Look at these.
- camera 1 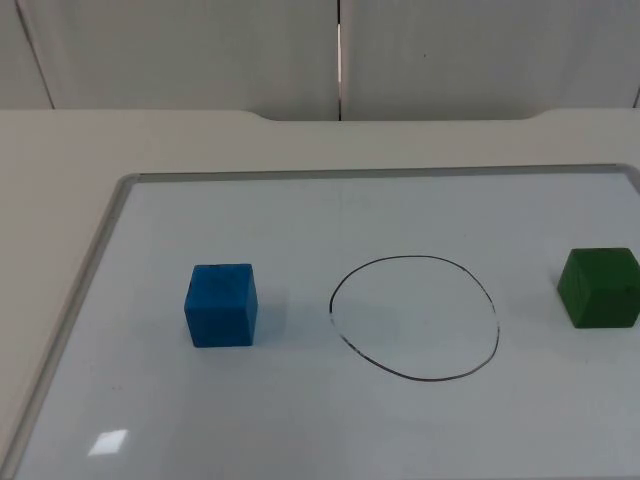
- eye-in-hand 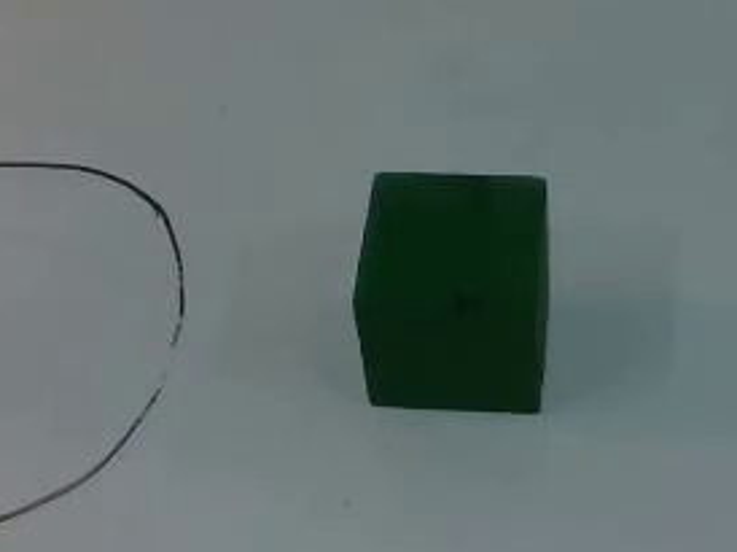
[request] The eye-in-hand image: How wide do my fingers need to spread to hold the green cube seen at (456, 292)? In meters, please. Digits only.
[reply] 0.051
